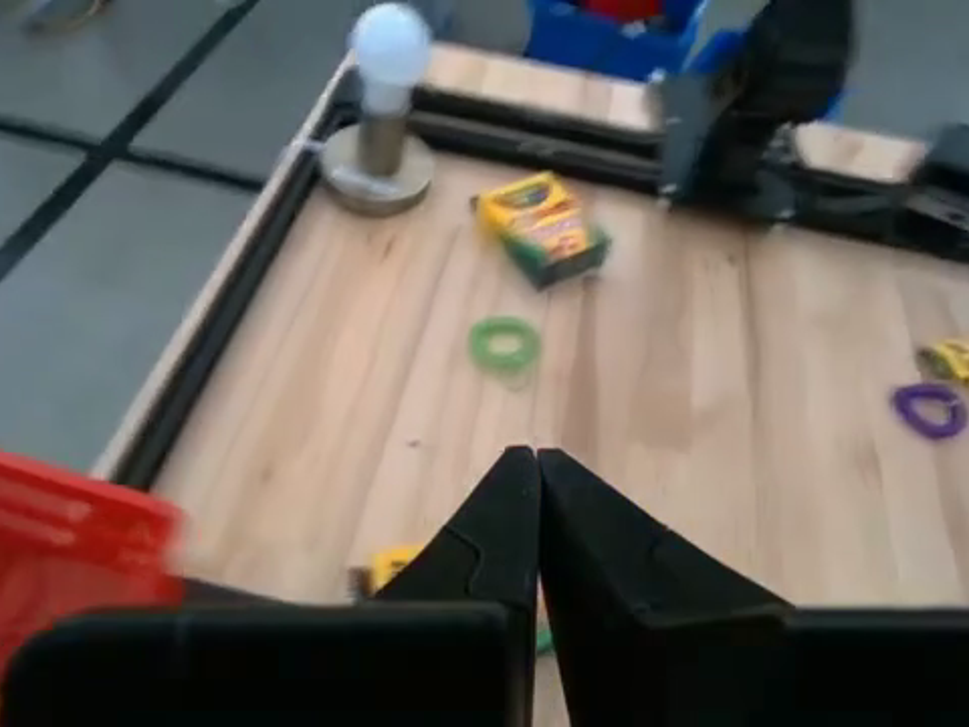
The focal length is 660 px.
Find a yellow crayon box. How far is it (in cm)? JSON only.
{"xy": [556, 243], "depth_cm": 52.7}
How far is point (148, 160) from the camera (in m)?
1.793
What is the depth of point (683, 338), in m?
0.519
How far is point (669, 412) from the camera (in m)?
0.478
